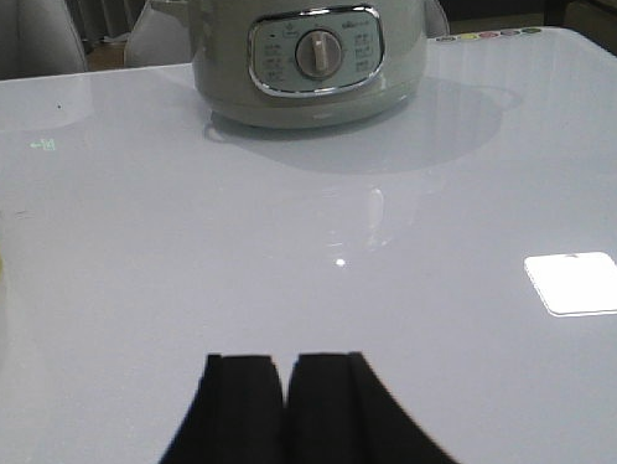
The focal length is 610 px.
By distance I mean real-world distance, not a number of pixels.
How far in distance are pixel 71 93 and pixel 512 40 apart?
578 mm

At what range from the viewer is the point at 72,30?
3.119ft

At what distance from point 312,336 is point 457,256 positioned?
0.403 ft

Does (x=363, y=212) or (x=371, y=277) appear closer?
(x=371, y=277)

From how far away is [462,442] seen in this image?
0.953 ft

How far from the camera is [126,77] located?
820 mm

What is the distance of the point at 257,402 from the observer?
100 millimetres

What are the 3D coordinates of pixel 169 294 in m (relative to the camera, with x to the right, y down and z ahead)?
(-0.092, 0.042, 0.400)

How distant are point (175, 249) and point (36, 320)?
10.6 cm

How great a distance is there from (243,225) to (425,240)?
5.42 inches

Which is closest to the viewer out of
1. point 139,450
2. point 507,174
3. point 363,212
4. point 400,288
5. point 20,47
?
point 139,450

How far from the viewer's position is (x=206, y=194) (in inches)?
20.46

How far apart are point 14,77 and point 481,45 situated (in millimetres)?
715

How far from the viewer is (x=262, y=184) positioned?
0.527 meters

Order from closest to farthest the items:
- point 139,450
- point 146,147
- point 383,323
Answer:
point 139,450 < point 383,323 < point 146,147

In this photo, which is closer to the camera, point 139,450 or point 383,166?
point 139,450

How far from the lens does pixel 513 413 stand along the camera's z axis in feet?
0.993

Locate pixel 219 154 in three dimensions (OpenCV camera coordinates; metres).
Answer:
(-0.086, -0.075, 0.588)

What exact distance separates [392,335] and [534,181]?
21.8 centimetres

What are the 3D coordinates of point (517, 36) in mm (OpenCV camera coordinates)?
(276, -259, 832)

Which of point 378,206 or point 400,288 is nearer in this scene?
point 400,288

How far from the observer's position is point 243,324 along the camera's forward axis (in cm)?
36.8

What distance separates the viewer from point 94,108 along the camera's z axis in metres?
0.730
